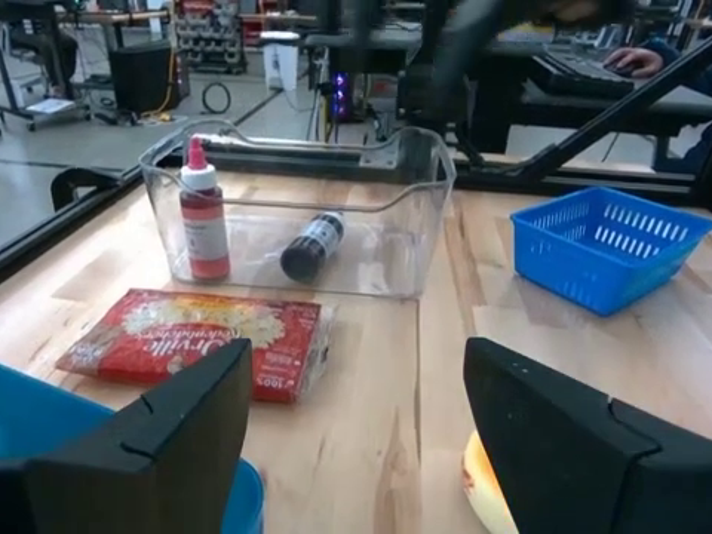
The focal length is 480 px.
Which of the small bottle seen at (x=200, y=198) or the red snack packet seen at (x=160, y=328) would a wiper moving downward from the image's top border reach sooner? -> The small bottle.
In the camera's view, which direction should the gripper travel to reach the small bottle seen at (x=200, y=198), left or right? -> Left.
If you slide a sheet of paper down over the printed photo from its top edge, which of the red snack packet seen at (x=160, y=328) or the small bottle seen at (x=200, y=198) gets hidden first? -> The small bottle.
To approach the red snack packet seen at (x=160, y=328) from its side facing toward the gripper, should you come in from the left or right, in the camera's view? -> Right.
